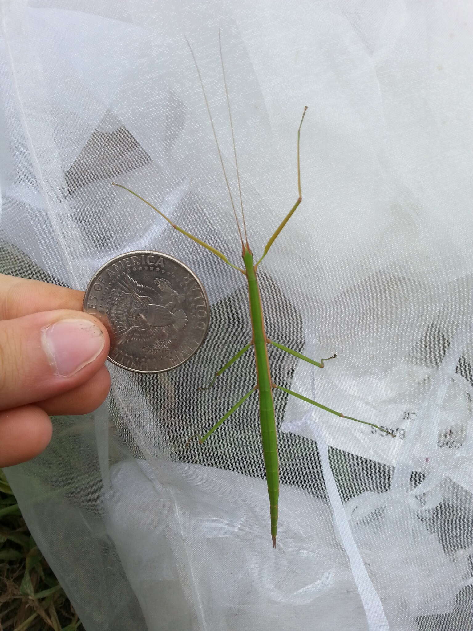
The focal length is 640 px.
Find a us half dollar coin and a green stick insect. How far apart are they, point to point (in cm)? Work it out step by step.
Us half dollar coin: at (149, 310), depth ~ 15.7 cm
Green stick insect: at (256, 317), depth ~ 16.0 cm
Offset across the image ~ 2.6 cm
Depth offset = 16.0 - 15.7 = 0.3 cm
Distance = sqrt(offset across the image**2 + depth offset**2) = sqrt(2.6**2 + 0.3**2) = 2.6 cm
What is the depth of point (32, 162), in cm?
17.0
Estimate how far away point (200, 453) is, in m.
0.177
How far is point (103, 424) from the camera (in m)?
0.180
